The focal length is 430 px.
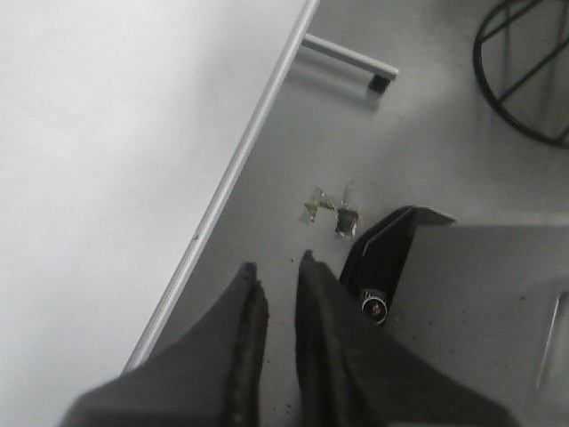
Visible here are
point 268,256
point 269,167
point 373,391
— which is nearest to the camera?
point 373,391

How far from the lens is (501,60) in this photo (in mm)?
1289

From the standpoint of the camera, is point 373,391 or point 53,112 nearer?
point 373,391

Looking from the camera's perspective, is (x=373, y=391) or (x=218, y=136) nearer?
(x=373, y=391)

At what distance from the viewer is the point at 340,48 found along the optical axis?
1.18 metres

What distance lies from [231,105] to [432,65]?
103.2cm

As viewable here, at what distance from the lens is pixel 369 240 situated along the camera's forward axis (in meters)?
0.99

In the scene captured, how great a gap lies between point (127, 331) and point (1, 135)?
17.6 centimetres

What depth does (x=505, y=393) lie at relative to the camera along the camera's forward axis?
1.633 feet

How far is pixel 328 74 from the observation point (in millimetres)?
1238

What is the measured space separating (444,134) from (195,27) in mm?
1002

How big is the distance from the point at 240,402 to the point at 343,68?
4.118ft

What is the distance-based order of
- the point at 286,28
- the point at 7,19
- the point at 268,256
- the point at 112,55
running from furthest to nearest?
the point at 268,256 > the point at 286,28 > the point at 112,55 > the point at 7,19

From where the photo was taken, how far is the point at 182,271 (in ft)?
1.25

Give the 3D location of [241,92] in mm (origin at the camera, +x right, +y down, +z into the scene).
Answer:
(-40, -92, 397)

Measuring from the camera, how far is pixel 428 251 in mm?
811

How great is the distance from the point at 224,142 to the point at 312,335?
311 millimetres

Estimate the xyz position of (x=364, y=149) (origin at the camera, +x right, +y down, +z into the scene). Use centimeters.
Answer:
(21.5, -12.0, 117.4)

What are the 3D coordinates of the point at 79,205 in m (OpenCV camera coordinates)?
(-0.137, 0.008, 0.293)

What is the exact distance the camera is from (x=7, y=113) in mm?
248

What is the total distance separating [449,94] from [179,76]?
1.07m

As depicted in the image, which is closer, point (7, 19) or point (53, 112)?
point (7, 19)

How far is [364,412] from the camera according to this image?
2.40 inches
